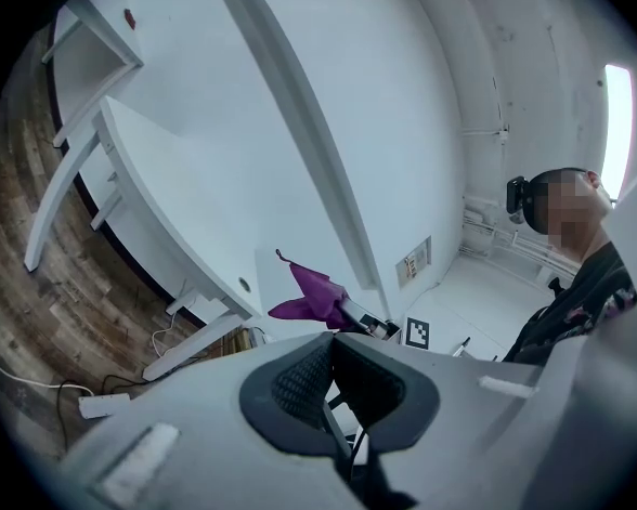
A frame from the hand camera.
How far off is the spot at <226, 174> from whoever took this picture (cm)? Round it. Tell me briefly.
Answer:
In this image, the depth of the spot at <226, 174> is roughly 78 centimeters.
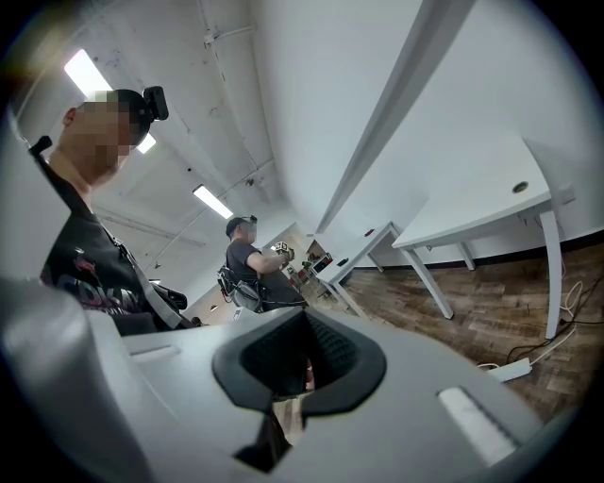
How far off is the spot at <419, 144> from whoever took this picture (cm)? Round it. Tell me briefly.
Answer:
In this image, the depth of the spot at <419, 144> is roughly 71 centimeters.
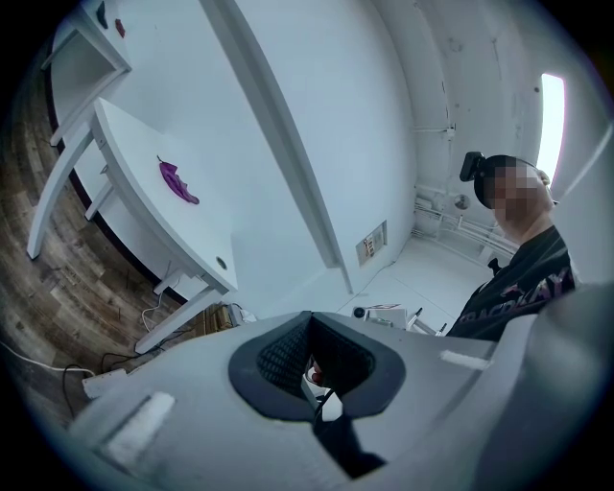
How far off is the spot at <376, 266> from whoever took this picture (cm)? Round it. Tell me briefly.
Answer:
In this image, the depth of the spot at <376, 266> is roughly 196 centimeters.
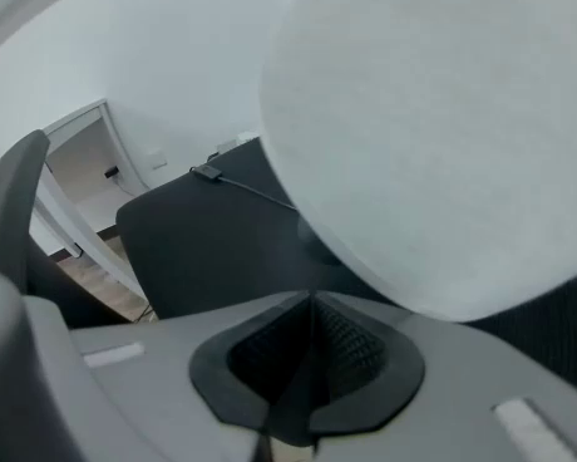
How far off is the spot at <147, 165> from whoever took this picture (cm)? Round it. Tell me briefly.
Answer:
In this image, the depth of the spot at <147, 165> is roughly 89 centimeters.
